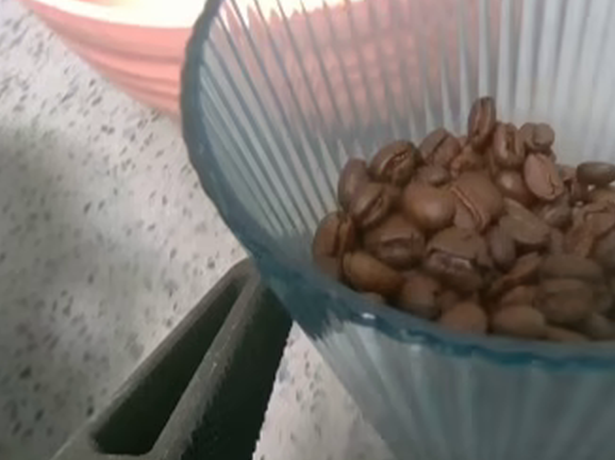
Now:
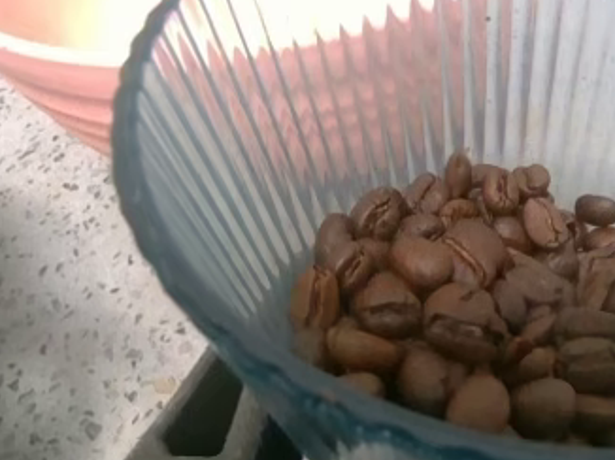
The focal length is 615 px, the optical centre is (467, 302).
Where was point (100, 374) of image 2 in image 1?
[141, 302]
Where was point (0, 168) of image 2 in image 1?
[44, 111]
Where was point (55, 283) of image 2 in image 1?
[98, 220]
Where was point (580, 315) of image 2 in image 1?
[562, 260]
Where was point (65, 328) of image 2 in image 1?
[108, 261]
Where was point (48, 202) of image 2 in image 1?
[88, 144]
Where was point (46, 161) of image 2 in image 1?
[84, 104]
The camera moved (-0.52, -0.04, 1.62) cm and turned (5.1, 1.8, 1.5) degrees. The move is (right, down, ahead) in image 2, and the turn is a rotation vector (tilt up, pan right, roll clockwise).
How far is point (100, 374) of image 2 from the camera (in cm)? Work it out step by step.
In image 1: (141, 302)
Lens distortion: small
Without the rotation = (141, 302) rotated by (-5.1, -1.8, -1.5) degrees = (115, 366)
Shift in x = 115 - 100 = 15 px
Pixels from centre = 115 - 467 = -352 px
Depth = (focal length * move right - pixels from centre * move ahead) / shift = (615 * (-0.52) - (-352) * 1.62) / 15 = (-319.8 - (-570.24)) / 15 = 250.44 / 15 = 16.7 cm
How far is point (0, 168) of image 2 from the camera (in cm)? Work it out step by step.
In image 1: (44, 111)
Lens distortion: too large to triangulate
Depth ≈ 20.4 cm
